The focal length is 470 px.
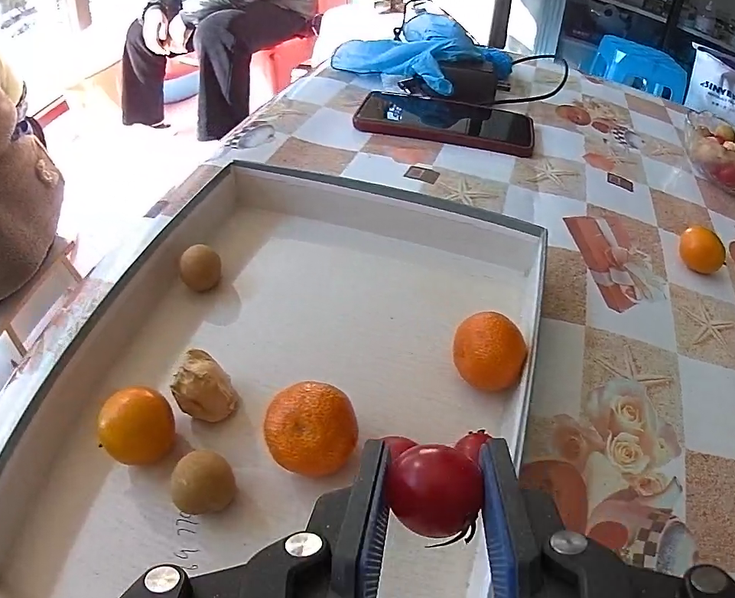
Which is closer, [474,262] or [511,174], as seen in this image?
[474,262]

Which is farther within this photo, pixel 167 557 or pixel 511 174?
pixel 511 174

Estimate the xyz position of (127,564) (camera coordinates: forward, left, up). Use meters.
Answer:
(0.156, 0.105, -0.106)

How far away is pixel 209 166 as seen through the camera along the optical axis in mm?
349

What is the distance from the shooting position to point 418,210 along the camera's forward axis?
278mm

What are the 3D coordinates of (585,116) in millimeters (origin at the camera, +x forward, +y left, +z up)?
(450, -231, 206)

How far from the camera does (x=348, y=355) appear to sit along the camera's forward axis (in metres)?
0.23

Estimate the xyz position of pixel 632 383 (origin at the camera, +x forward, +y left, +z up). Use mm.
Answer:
(221, -141, -44)

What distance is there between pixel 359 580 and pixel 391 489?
0.114 ft

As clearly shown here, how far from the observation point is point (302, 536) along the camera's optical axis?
7.8 centimetres

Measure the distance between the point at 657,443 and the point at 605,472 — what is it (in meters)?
0.04

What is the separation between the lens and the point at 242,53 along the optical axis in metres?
1.15

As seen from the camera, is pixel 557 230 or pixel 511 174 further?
pixel 511 174

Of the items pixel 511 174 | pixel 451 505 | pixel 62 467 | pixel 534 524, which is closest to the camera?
pixel 534 524

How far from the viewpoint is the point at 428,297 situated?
26.0 centimetres

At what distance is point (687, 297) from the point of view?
267mm

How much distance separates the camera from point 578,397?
217 millimetres

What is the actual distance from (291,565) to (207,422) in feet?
0.49

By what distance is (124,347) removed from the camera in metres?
0.23

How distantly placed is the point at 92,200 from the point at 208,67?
545 millimetres

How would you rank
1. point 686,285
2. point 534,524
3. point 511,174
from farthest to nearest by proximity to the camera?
point 511,174
point 686,285
point 534,524

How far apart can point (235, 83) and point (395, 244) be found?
1.12 metres

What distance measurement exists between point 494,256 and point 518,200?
3.12 inches
